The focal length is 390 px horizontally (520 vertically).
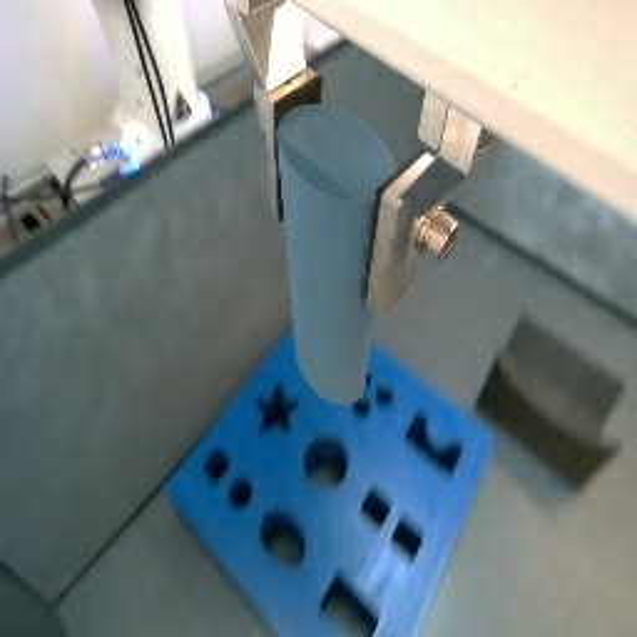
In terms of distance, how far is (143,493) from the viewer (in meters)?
0.401

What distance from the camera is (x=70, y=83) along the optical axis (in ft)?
2.239

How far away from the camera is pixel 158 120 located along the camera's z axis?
1.858 feet

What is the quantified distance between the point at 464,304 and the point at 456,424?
18.2cm

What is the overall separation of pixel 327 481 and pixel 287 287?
7.35 inches

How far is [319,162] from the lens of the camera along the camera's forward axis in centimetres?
12.1

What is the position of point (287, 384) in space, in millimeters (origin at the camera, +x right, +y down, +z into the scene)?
(-25, 50, 416)

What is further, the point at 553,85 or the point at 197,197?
the point at 197,197

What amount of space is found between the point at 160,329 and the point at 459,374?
1.148 feet

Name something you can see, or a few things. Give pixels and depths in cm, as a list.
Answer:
- board [337,511]: 34.9 cm

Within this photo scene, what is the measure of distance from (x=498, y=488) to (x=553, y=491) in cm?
5.7

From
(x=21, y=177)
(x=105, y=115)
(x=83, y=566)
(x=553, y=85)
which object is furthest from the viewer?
(x=105, y=115)

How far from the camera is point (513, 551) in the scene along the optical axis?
37.7 cm

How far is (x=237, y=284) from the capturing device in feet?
1.514

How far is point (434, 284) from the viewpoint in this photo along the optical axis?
0.551 meters

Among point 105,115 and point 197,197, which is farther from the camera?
point 105,115

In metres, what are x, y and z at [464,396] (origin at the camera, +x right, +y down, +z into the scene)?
(0.182, 0.067, 0.462)

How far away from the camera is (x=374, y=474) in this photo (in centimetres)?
36.5
